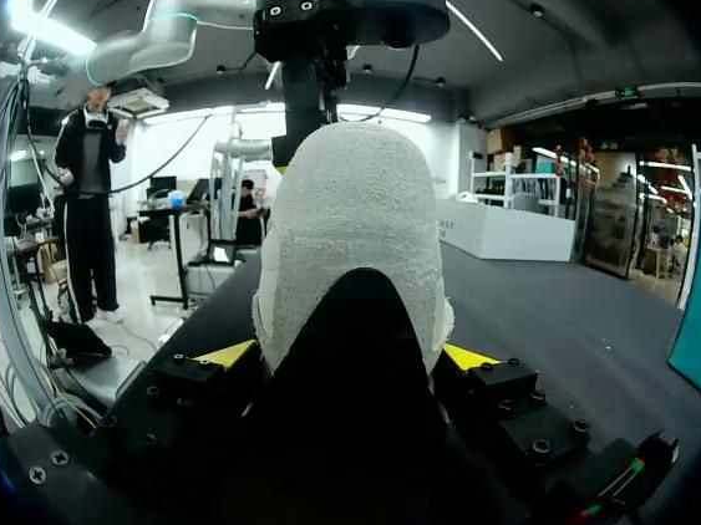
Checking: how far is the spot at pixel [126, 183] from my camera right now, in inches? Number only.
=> 150.3
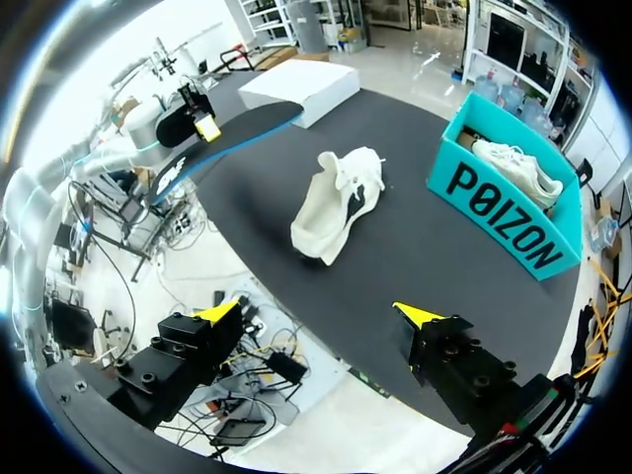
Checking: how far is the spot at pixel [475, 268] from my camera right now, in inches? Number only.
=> 13.5
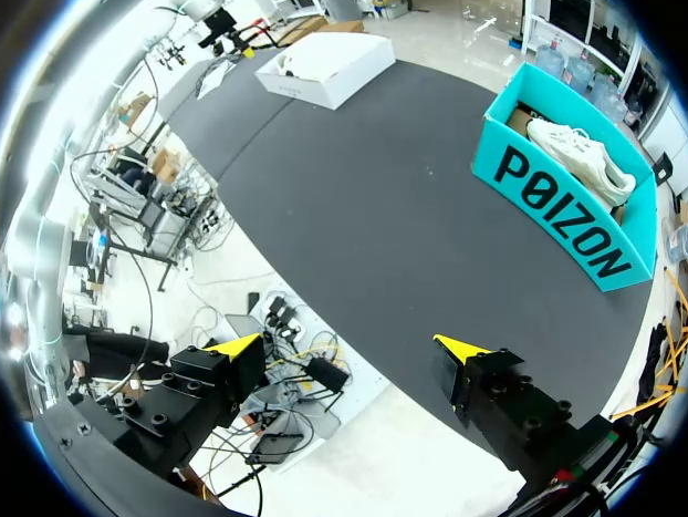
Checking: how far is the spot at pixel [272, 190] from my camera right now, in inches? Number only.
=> 21.1
